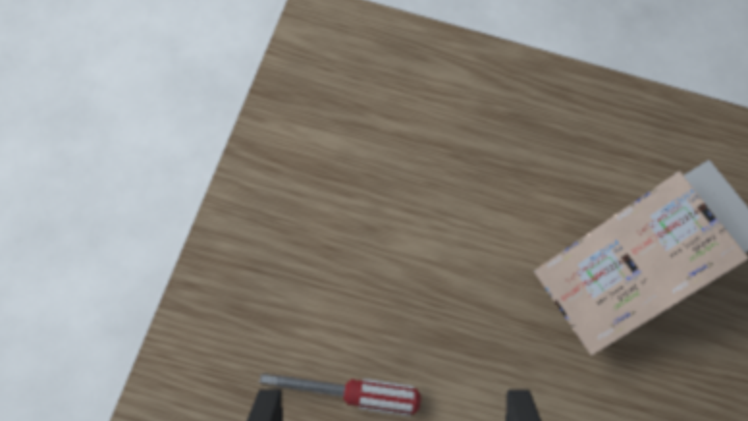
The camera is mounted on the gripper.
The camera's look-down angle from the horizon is 70 degrees.
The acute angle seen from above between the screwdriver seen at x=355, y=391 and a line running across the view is 9 degrees.
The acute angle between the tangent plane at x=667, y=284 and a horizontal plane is 35 degrees.
